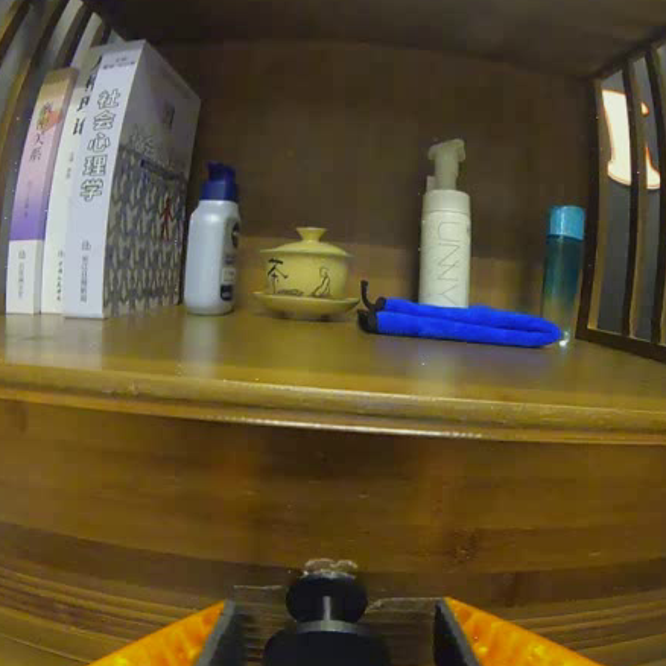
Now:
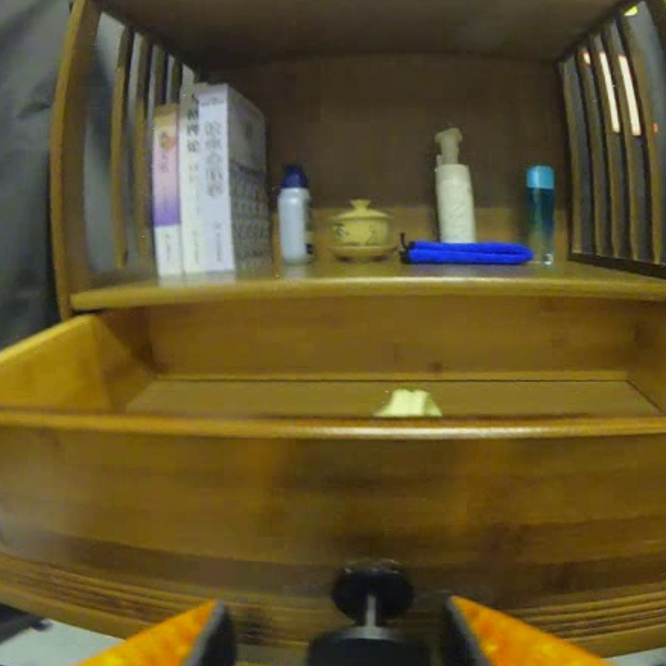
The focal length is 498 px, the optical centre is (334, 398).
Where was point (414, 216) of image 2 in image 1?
[385, 261]
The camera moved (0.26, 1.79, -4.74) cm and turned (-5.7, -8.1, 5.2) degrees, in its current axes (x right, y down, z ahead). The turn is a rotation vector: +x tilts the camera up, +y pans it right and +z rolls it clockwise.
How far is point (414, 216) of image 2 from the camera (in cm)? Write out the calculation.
Match in image 1: (385, 261)
Lens distortion: too large to triangulate
Depth by eye ~ 65.2 cm
